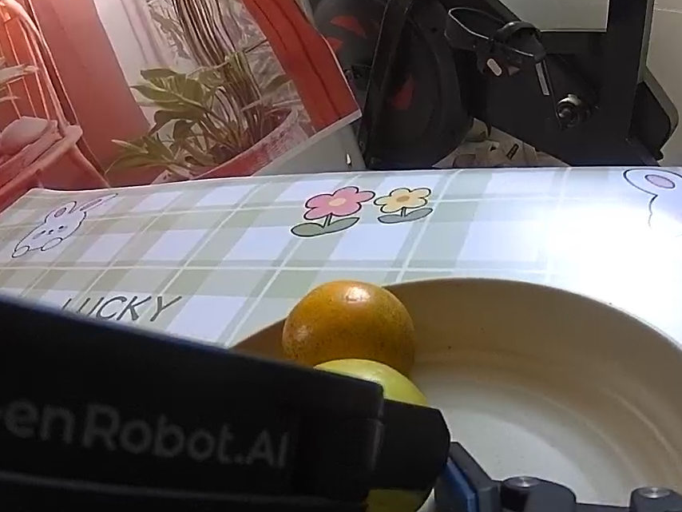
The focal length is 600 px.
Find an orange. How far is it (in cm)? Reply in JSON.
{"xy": [340, 319], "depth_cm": 15.5}
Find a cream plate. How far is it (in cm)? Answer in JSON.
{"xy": [549, 383], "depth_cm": 17.6}
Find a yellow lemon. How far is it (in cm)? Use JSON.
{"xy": [389, 510], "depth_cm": 12.7}
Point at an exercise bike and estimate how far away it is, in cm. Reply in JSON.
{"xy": [433, 55], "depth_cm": 100.3}
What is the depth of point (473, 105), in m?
1.054
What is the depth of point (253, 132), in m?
1.055
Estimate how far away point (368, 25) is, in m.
1.061
